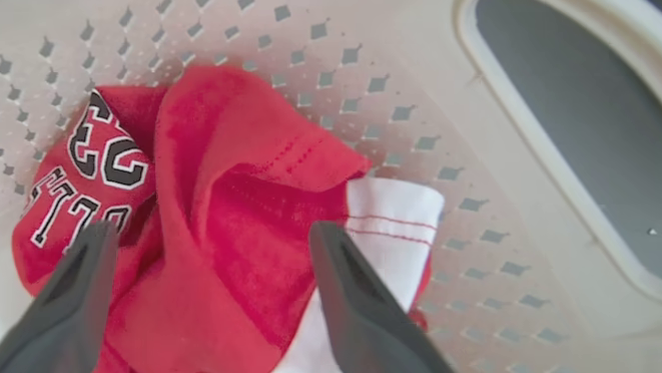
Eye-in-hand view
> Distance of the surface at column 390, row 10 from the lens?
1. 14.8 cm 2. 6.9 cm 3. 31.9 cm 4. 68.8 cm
1. 14.8 cm
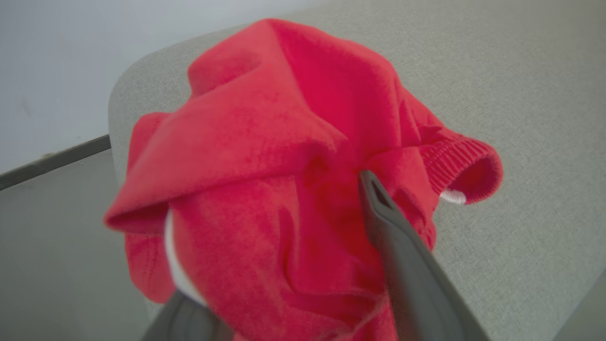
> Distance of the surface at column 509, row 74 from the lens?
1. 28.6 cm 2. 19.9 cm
1. 28.6 cm
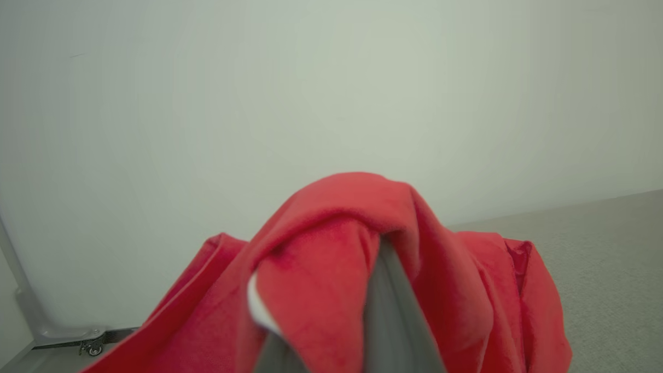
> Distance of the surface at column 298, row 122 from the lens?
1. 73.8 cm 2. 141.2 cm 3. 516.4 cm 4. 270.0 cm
1. 73.8 cm
